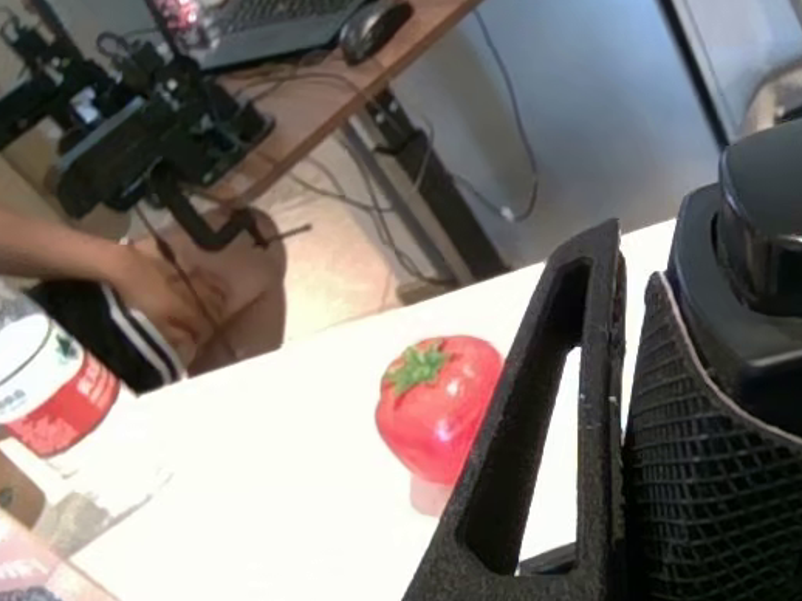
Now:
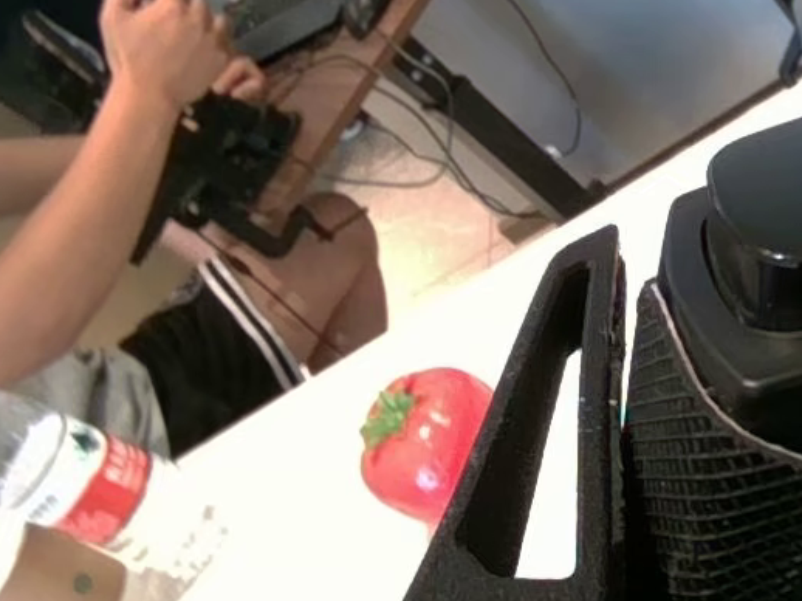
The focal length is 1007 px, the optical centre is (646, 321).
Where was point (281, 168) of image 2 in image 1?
[246, 161]
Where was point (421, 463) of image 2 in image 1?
[442, 417]
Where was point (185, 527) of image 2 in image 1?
[132, 459]
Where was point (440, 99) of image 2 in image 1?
[396, 145]
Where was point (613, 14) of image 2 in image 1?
[563, 115]
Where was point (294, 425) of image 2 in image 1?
[264, 385]
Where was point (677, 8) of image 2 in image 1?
[622, 124]
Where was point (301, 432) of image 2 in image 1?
[271, 392]
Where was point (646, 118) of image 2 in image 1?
[567, 218]
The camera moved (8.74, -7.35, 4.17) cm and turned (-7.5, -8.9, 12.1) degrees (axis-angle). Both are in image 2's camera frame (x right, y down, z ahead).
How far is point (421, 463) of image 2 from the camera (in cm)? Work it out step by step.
Match in image 1: (442, 417)
Lens distortion: small
Corrected for the turn = (442, 417) rotated by (7.5, 8.9, -12.1) degrees = (611, 308)
Disparity in x = 611 - 421 = 190 px
Pixels from centre = 611 - 646 = -35 px
Depth = (focal length * move right - pixels from centre * move ahead) / disparity = (1007 * 8.74 - (-35) * 4.17) / 190 = (8801.18 - (-145.95)) / 190 = 8947.13 / 190 = 47.1 cm
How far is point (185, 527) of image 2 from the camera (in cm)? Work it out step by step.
Match in image 1: (132, 459)
Lens distortion: small
Corrected for the turn = (132, 459) rotated by (7.5, 8.9, -12.1) degrees = (344, 404)
Disparity in x = 344 - 185 = 159 px
Pixels from centre = 344 - 646 = -302 px
Depth = (focal length * move right - pixels from centre * move ahead) / disparity = (1007 * 8.74 - (-302) * 4.17) / 159 = (8801.18 - (-1259.34)) / 159 = 10060.52 / 159 = 63.3 cm
